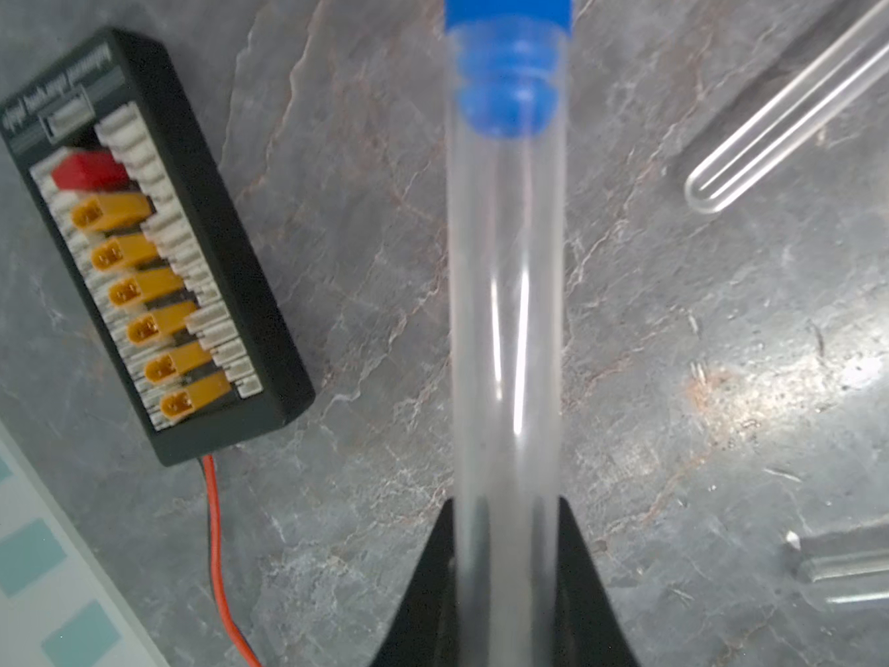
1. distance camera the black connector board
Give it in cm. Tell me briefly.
The black connector board sits 15.6 centimeters from the camera.
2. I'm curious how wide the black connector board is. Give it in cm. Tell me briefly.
In reality, the black connector board is 6.8 centimeters wide.
